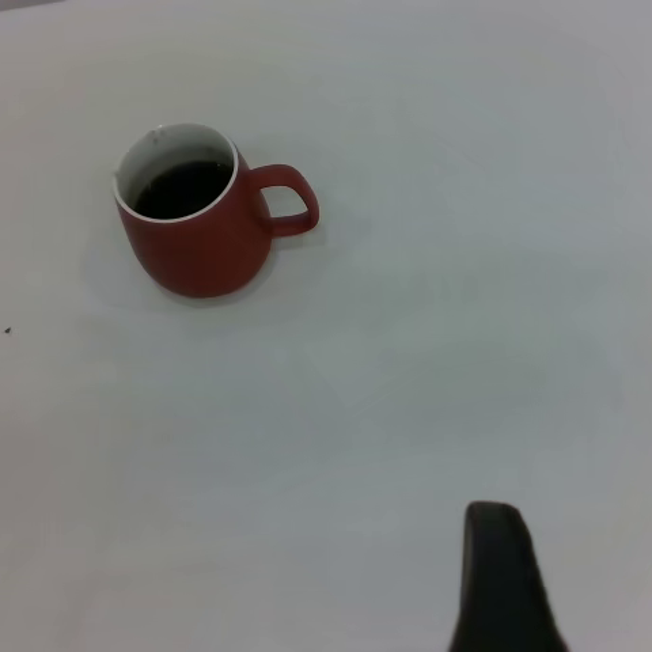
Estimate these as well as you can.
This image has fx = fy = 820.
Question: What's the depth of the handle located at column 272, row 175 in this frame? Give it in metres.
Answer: About 0.553 m.

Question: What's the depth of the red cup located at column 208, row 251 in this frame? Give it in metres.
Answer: About 0.527 m.

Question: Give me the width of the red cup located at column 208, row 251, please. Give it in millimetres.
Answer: Around 95 mm across.

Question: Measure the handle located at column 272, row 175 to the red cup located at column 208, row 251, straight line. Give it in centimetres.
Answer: Somewhere around 7.1 cm.

